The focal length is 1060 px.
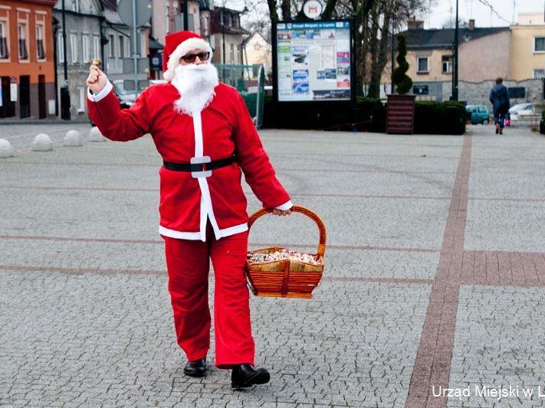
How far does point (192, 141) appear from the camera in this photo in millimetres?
4890

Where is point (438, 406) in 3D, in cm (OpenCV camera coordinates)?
(73, 89, 465)

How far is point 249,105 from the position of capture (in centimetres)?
2849

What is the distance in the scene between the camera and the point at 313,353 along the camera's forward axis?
219 inches

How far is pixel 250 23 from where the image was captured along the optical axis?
37.5 meters

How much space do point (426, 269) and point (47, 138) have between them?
13469 mm

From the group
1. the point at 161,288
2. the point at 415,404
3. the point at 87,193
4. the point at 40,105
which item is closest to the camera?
the point at 415,404

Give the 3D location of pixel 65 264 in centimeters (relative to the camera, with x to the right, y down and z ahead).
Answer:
(-158, 46, 813)

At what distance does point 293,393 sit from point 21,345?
1.67 m

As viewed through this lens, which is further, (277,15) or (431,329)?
(277,15)

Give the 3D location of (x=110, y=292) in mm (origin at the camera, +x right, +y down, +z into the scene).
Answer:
(-1081, 589, 7108)

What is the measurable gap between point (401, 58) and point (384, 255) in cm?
2354

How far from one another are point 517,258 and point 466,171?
796cm

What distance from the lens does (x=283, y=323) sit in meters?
6.25

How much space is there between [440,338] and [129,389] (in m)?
1.85

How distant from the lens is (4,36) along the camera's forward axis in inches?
1946

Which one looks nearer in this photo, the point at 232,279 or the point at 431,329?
the point at 232,279

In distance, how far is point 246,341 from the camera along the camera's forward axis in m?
4.86

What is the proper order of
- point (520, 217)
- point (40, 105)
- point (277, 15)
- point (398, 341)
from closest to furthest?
1. point (398, 341)
2. point (520, 217)
3. point (277, 15)
4. point (40, 105)

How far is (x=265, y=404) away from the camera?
4707mm

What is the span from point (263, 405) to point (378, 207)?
7135mm

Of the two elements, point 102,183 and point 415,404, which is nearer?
point 415,404

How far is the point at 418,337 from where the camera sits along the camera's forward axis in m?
5.89
